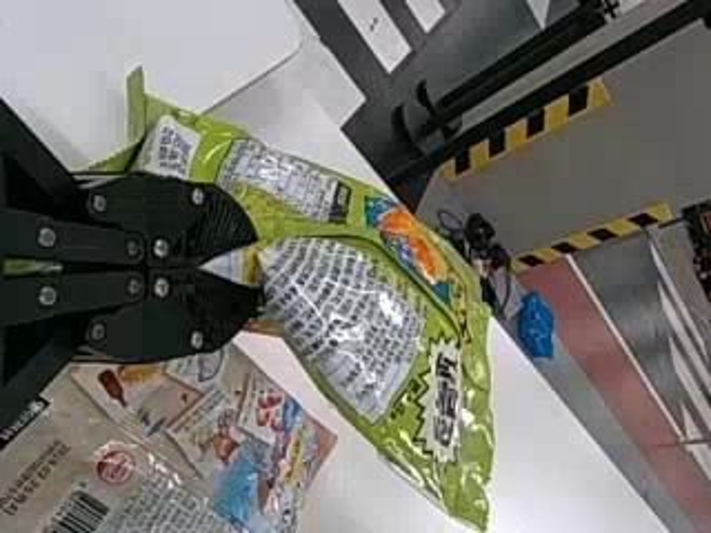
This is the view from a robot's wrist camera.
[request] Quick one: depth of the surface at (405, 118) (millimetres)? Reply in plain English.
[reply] The distance between the lens and the surface at (405, 118) is 2160 mm.
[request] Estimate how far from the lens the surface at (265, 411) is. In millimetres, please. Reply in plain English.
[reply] The surface at (265, 411) appears at a camera distance of 299 mm.
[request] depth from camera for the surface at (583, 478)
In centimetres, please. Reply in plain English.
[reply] The distance between the lens and the surface at (583, 478) is 65.6 cm.
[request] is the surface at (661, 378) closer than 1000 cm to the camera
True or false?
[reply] true
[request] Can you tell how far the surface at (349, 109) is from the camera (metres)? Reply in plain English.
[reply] The z-distance from the camera to the surface at (349, 109) is 1.900 m.
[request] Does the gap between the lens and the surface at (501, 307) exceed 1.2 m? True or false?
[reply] true
